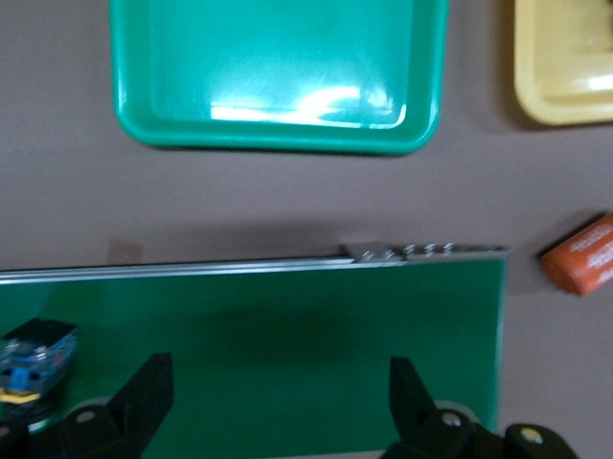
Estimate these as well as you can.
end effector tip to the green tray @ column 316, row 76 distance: 237 millimeters.
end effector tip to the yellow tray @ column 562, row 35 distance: 346 millimeters.
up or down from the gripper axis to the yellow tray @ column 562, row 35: Up.
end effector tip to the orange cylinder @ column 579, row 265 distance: 280 millimeters.
